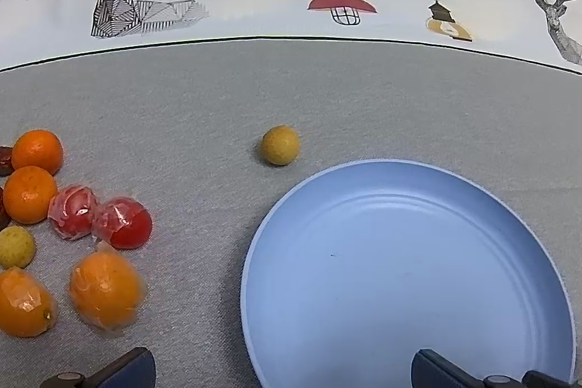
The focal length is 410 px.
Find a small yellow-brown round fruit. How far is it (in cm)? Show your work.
Position in the image: (280, 143)
Edges: (260, 145), (299, 145)
Apparent span = 299 − 260 = 39 px
Physical span ≈ 2.7 cm
Depth = focal length × physical span ÷ apparent span = 410 × 2.7 ÷ 39 = 28.4 cm
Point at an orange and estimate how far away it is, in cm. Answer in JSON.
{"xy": [30, 188], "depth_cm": 21.9}
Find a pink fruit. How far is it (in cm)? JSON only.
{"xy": [70, 211], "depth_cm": 21.9}
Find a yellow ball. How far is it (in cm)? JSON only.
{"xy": [15, 246], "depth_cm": 21.0}
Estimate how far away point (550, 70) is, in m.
0.433
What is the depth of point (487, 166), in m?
0.309
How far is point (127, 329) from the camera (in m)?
0.210
